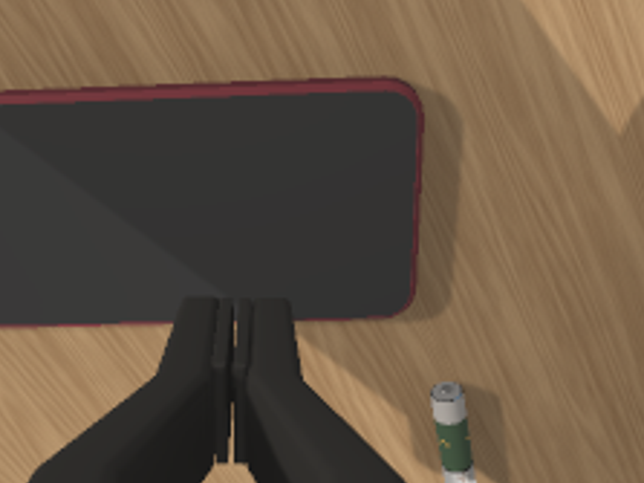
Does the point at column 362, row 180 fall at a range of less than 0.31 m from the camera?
Yes.
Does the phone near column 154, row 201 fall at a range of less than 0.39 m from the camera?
Yes.
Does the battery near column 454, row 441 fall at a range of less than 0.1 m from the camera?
No.
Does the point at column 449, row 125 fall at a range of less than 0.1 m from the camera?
No.
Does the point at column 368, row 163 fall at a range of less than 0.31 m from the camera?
Yes.
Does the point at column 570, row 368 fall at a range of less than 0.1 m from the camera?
No.
